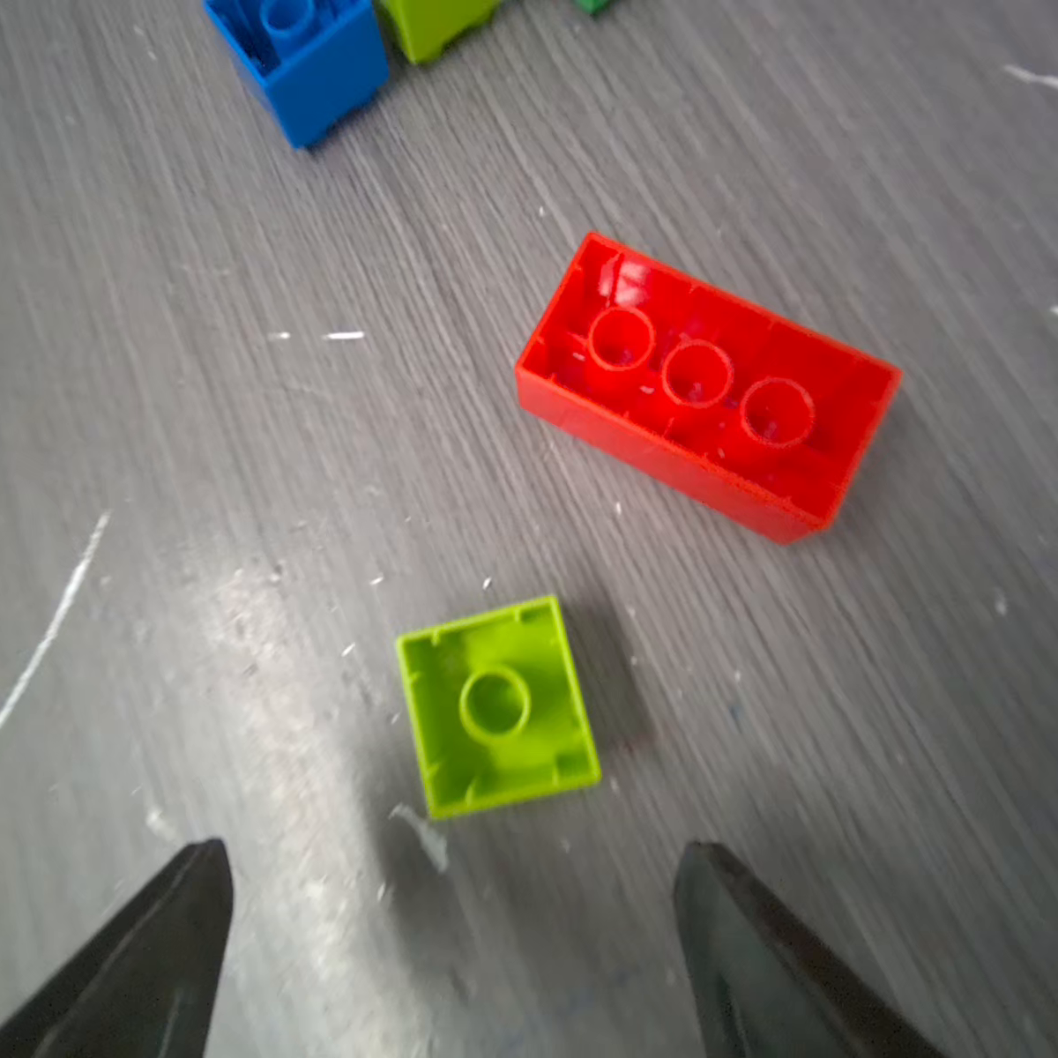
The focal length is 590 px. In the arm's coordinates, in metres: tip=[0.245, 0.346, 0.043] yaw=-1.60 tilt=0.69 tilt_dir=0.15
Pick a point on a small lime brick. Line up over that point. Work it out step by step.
Small lime brick: at (497, 707)
Spot straight below the gripper: (493, 822)
Gap right in the image ≈ 0.002 m
Gap up in the image ≈ 0.023 m
Image right, in the arm's axes = (cos(yaw), sin(yaw)) = (cos(-1.60), sin(-1.60)) = (-0.029, -1.000)
Image up, in the arm's axes = (-sin(yaw), cos(yaw)) = (1.000, -0.029)
Move = gap right × image right + gap up × image up = 0.002 × (-0.029, -1.000) + 0.023 × (1.000, -0.029) = (0.023, -0.003) m
New position = tip + move = (0.245, 0.346) + (0.023, -0.003) = (0.268, 0.343) m
Length of the move = √(0.023² + (-0.003)²) = 0.023 m
Already lined up (within 0.02 m)? 0.023 ≥ 0.02, so no
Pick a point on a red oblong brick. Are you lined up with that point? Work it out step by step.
Red oblong brick: at (704, 394)
Spot straight below the gripper: (493, 822)
Gap right in the image ≈ 0.047 m
Gap up in the image ≈ 0.082 m
Image right, in the arm's axes = (cos(yaw), sin(yaw)) = (cos(-1.60), sin(-1.60)) = (-0.029, -1.000)
Image up, in the arm's axes = (-sin(yaw), cos(yaw)) = (1.000, -0.029)
Move = gap right × image right + gap up × image up = 0.047 × (-0.029, -1.000) + 0.082 × (1.000, -0.029) = (0.081, -0.049) m
New position = tip + move = (0.245, 0.346) + (0.081, -0.049) = (0.326, 0.297) m
Length of the move = √(0.081² + (-0.049)²) = 0.095 m
Lined up (within 0.02 m)? 0.095 ≥ 0.02, so no
